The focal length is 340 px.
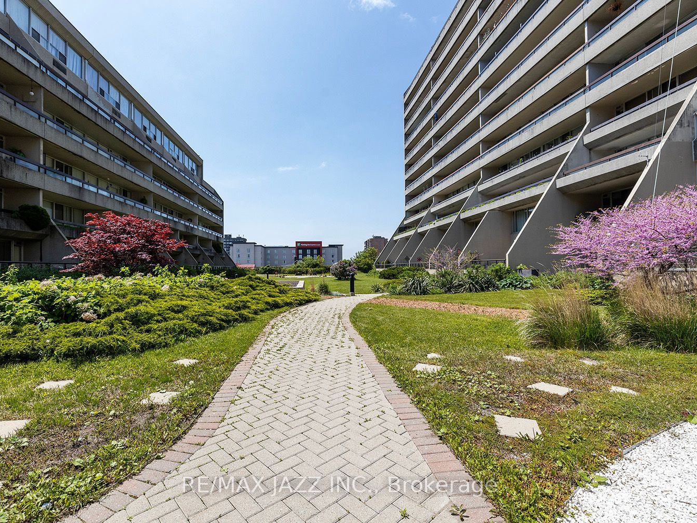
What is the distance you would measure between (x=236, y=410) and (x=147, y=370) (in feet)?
6.66

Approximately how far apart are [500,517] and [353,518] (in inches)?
34.8

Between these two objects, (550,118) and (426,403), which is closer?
(426,403)

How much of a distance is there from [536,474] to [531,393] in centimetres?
166

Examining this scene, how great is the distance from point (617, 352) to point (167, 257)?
55.3 feet

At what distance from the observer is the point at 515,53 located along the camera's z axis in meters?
27.3

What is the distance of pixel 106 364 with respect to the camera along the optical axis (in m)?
5.06

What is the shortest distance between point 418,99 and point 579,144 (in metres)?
34.7

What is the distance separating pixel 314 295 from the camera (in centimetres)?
1603

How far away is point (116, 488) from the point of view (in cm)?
227

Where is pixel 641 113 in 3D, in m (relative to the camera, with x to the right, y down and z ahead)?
(14.71, -7.46, 17.30)

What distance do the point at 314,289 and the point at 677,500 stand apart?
60.4ft

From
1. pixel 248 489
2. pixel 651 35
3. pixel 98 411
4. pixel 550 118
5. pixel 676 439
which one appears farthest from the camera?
pixel 550 118

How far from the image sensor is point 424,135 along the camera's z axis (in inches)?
1915

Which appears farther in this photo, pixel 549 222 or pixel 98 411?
pixel 549 222

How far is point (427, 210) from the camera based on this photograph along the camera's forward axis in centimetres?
4284

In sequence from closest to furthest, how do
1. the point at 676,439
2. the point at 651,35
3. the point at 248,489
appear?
the point at 248,489
the point at 676,439
the point at 651,35

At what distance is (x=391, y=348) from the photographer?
20.3 feet

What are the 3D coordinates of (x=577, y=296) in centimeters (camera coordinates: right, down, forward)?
(412, 63, 617)

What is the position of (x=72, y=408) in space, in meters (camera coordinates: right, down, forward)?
(-2.87, 1.53, 3.43)

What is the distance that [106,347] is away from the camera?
5551 mm

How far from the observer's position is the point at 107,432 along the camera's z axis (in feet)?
9.79
